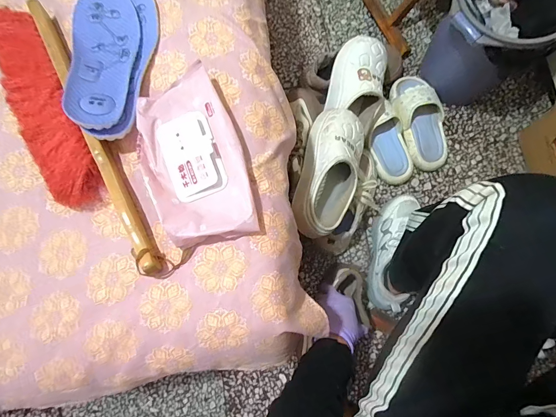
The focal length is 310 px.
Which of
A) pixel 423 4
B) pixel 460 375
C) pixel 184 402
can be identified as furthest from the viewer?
pixel 423 4

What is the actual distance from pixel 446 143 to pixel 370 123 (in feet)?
0.74

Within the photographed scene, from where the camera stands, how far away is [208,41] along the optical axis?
426 millimetres

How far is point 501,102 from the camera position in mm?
787

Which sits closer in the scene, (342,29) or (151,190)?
(151,190)

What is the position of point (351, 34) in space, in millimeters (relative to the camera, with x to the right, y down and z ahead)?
(208, -482, 874)

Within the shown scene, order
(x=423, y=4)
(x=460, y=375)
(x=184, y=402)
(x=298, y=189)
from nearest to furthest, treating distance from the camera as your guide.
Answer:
1. (x=460, y=375)
2. (x=298, y=189)
3. (x=184, y=402)
4. (x=423, y=4)

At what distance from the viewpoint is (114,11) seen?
44.7cm

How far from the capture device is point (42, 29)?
0.44 meters

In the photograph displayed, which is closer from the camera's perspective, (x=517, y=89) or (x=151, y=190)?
(x=151, y=190)

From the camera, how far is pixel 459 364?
338 millimetres

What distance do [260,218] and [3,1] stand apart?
0.51 meters

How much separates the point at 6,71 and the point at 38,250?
0.23 metres

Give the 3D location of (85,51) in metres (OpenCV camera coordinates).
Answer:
(-0.245, -0.201, 0.423)

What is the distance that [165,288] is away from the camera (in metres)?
0.36

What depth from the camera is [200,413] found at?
720 mm

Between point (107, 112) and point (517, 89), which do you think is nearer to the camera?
point (107, 112)

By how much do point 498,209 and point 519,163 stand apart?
0.58m

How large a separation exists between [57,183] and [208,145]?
188mm

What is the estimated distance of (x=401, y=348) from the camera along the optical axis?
0.35 meters

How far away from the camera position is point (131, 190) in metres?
0.40

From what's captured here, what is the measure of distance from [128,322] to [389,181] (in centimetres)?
62.4

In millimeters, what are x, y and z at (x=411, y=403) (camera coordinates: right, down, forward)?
(153, 223, 333)
